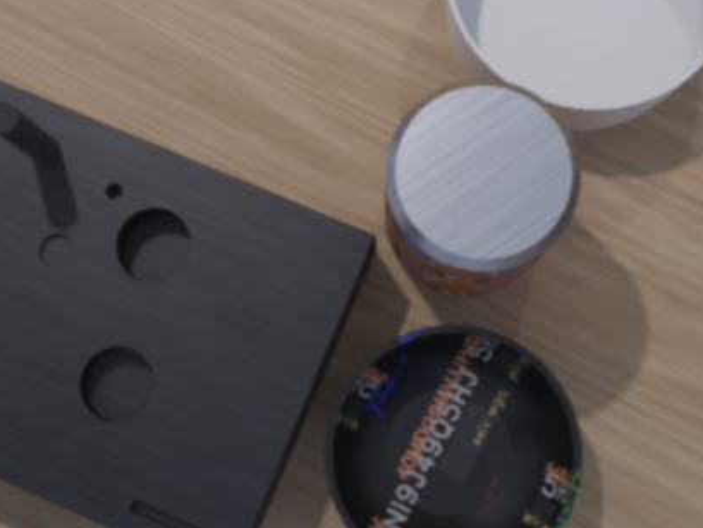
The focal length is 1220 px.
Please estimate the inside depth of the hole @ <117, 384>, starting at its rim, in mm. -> Approx. 14 mm
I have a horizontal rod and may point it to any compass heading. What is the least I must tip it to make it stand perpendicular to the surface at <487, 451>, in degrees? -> Approx. 90 degrees
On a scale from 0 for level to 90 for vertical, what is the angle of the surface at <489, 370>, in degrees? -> Approx. 39 degrees
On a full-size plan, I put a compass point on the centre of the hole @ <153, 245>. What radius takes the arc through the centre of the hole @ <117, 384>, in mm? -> Approx. 59 mm
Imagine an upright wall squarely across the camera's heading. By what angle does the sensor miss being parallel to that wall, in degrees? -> Approx. 83 degrees
